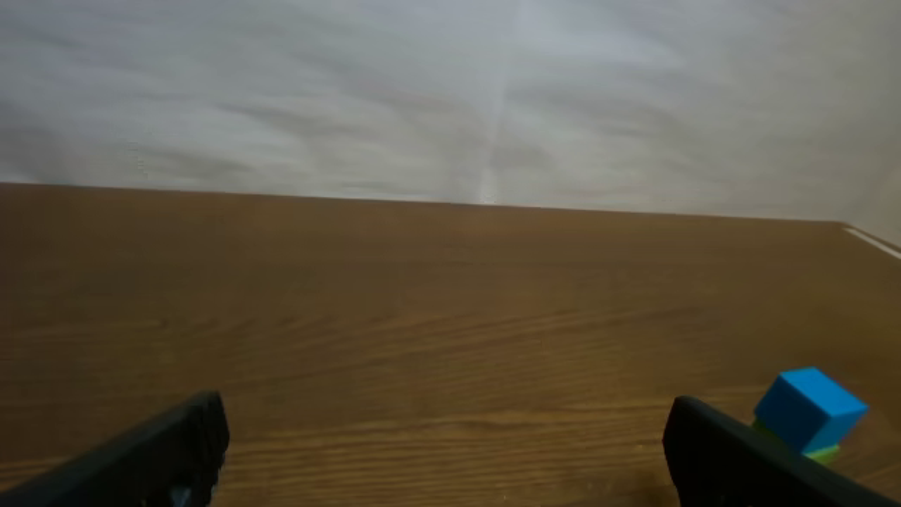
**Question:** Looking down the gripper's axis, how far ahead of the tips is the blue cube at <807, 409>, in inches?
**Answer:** Approximately 4.9 inches.

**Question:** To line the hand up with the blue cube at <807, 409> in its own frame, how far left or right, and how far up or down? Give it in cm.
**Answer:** Go 19.1 centimeters to the right and 11.0 centimeters down.

